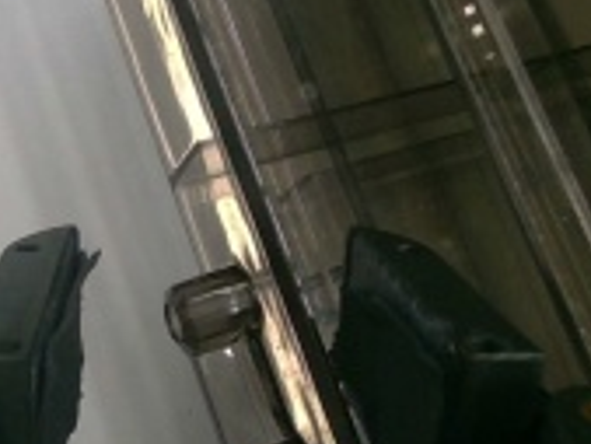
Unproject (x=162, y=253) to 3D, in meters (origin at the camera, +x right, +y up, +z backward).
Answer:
(-0.035, -0.008, -0.195)

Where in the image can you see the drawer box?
(543, 82)

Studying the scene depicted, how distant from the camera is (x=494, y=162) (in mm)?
105

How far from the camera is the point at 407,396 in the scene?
0.270 ft

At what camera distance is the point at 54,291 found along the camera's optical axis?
0.268 ft

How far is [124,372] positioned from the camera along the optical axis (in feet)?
0.599

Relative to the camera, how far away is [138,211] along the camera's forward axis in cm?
19.6

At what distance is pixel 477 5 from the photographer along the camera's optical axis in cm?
11.6

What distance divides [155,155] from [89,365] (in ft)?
0.193

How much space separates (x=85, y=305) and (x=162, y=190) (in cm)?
3.8

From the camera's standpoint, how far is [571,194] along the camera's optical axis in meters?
0.107

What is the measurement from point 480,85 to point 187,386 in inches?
4.28

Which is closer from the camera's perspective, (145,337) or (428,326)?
(428,326)

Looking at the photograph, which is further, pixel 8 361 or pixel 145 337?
pixel 145 337

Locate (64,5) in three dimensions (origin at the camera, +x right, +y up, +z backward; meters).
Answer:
(-0.064, 0.061, -0.205)

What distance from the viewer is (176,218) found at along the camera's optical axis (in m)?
0.199

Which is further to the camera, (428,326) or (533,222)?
(533,222)

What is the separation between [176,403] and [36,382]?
0.120 meters
